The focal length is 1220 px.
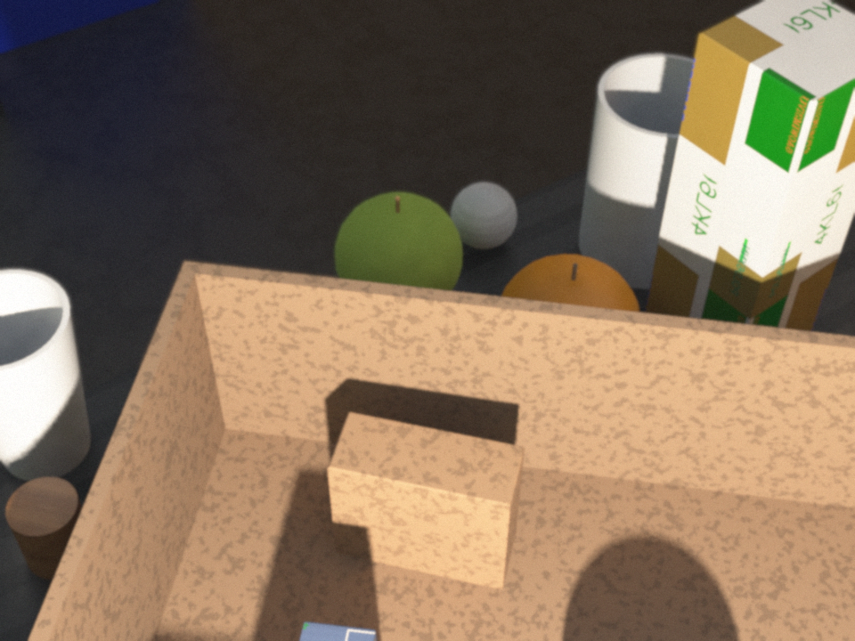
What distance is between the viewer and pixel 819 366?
1.773 ft

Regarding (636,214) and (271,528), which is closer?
(271,528)

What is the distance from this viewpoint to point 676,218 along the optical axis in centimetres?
61.3

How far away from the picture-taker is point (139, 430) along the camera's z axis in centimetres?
50.7

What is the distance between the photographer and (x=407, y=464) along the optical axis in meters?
0.542

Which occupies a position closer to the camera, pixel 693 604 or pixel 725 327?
pixel 725 327

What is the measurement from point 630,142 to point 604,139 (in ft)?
0.066

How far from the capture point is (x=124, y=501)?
498 millimetres

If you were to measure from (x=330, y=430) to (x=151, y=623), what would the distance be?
13.5 cm

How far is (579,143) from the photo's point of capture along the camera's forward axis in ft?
6.592

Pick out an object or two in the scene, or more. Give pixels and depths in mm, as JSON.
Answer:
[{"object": "cup", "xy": [39, 380], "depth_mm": 565}, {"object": "box", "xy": [761, 169], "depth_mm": 547}]

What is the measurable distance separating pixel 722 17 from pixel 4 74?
1303mm

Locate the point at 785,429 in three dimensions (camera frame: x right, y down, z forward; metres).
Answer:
(0.169, 0.052, 0.576)

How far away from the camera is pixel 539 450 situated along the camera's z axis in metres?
0.617

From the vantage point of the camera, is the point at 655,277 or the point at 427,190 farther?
the point at 427,190

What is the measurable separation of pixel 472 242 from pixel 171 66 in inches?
61.38

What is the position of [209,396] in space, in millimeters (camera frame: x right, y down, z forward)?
(-109, 38, 608)

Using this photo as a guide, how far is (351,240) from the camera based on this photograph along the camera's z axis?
26.24 inches
